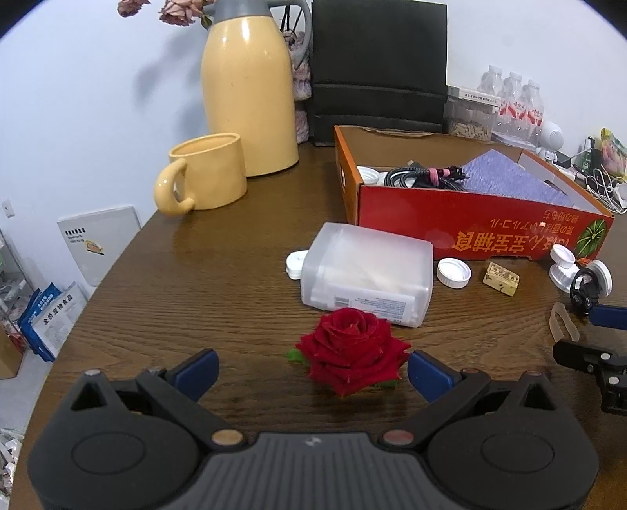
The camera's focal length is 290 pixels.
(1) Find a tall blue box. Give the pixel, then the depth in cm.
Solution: I can't find the tall blue box in this picture.
(2) Who's closer to the camera, the surface at x=259, y=108 or the surface at x=245, y=329? Answer in a sentence.
Solution: It's the surface at x=245, y=329.
(3) Please report the distance between the lens and the frosted plastic box at x=368, y=275. Tell me briefly.
Solution: Roughly 17.6 centimetres from the viewpoint.
(4) whether the small yellow block is farther from the viewer than the surface at x=180, y=424
Write 1 for yes and 0 for no.
Solution: 1
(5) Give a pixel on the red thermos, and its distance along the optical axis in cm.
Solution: I can't find the red thermos in this picture.
(6) Where in the image do you see the yellow thermos, and how far from the camera (in cm)?
Solution: x=249, y=94, 32.5 centimetres
